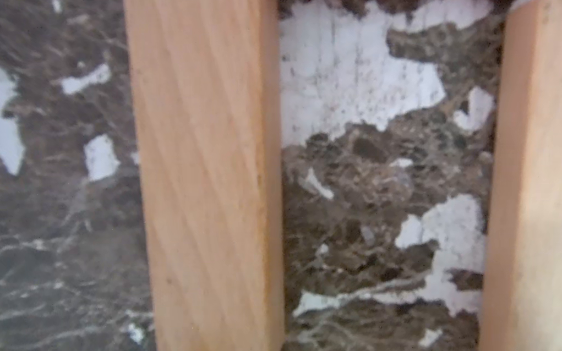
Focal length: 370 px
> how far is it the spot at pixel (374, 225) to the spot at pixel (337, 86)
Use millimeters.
31
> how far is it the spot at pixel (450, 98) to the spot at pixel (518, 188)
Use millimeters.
24
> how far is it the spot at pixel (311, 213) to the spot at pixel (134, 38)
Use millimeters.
47
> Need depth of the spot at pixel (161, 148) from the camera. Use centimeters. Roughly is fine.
8
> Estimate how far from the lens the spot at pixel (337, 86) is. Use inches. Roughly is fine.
3
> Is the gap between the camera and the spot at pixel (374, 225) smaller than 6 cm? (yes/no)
No
